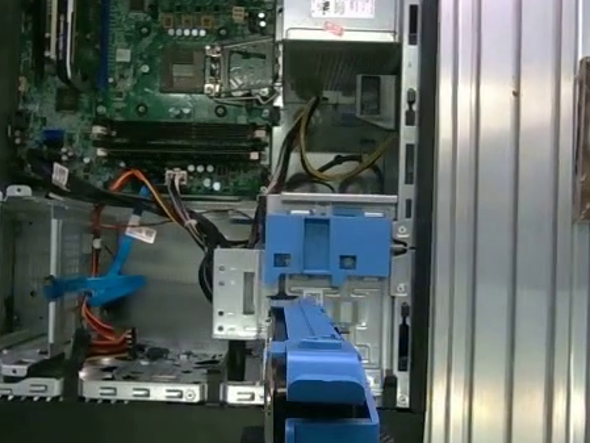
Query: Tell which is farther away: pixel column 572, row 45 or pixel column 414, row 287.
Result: pixel column 572, row 45
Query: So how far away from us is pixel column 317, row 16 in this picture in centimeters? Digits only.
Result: 35.9
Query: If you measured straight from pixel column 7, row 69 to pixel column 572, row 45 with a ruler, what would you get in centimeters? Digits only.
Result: 54.0
